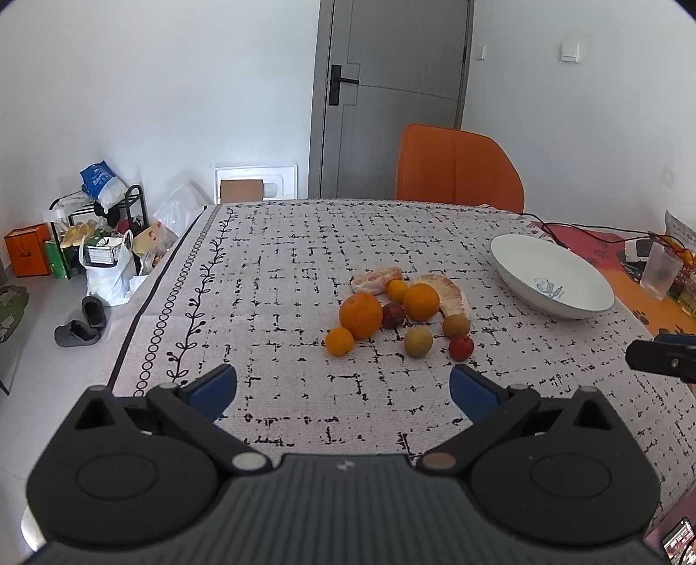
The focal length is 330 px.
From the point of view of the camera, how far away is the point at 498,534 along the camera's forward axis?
0.121 feet

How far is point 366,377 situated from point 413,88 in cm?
180.2

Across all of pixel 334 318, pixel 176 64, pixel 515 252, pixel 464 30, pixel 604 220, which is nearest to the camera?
pixel 334 318

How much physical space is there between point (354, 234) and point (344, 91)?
55.76 inches

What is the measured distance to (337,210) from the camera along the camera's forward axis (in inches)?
22.82

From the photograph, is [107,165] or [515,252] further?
[107,165]

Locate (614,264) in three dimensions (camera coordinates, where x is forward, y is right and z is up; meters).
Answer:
(0.547, 0.617, 0.059)

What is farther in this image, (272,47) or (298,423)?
(272,47)

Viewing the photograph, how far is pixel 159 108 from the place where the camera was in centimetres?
134.8

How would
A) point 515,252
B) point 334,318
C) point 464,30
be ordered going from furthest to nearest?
point 464,30, point 515,252, point 334,318

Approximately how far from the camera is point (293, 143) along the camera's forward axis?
163.4cm

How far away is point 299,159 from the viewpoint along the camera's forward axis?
168.9cm

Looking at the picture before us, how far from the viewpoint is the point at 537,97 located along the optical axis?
3.396 ft

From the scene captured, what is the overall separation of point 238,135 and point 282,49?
0.537m

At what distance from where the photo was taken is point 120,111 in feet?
4.205

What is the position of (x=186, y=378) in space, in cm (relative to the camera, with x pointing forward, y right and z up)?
(24.0, -13.2, -7.4)

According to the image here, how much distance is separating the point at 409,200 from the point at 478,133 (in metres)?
1.117

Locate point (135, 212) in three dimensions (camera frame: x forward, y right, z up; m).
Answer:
(1.582, -1.233, 0.460)

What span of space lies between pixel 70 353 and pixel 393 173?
2.010 meters

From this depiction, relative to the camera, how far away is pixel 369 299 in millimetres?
297

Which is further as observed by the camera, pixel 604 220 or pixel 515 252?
pixel 604 220

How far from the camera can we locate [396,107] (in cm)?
159.7

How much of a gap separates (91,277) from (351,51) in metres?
1.835
